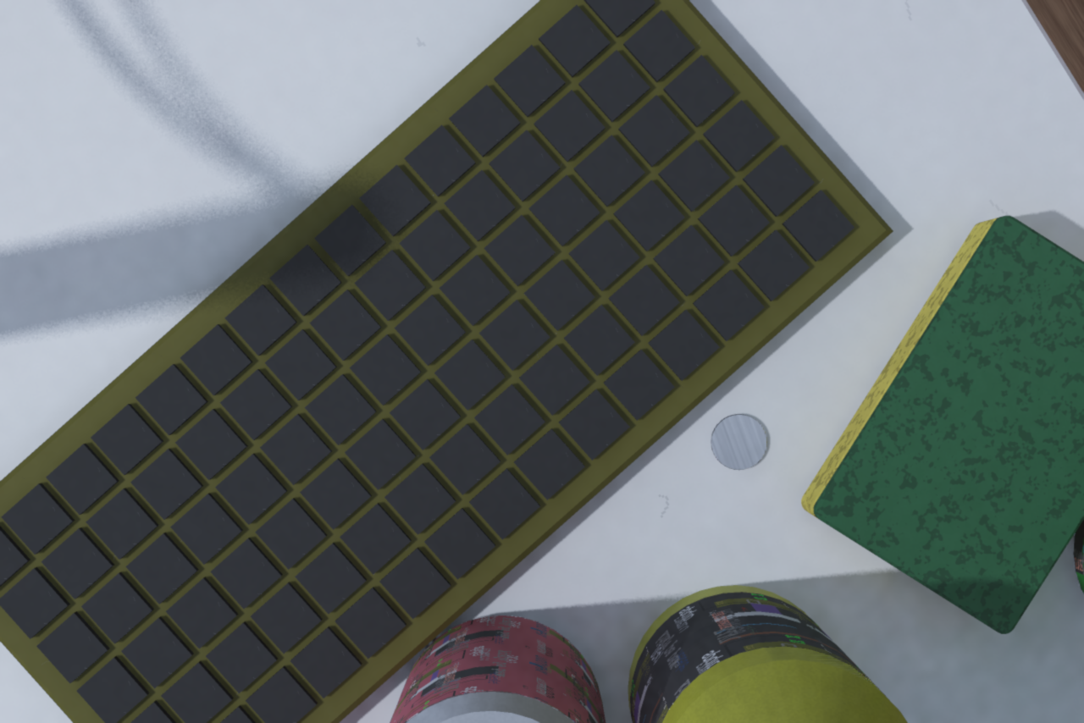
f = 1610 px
<question>In this picture, how far from the camera is the coin at (738, 442), in millimetres? Leave out the unit.</question>
<answer>524</answer>
<question>depth of the keyboard at (422, 375)
Report lengths in millimetres. Leave out the unit.</question>
<answer>512</answer>
<question>How far is the sponge at (973, 430) away from the keyboard at (422, 375), in millimetres? Leave out the unit.</question>
<answer>173</answer>
<question>Looking at this photo, what's the depth of the sponge at (973, 430), in millimetres? Leave out the unit.</question>
<answer>496</answer>
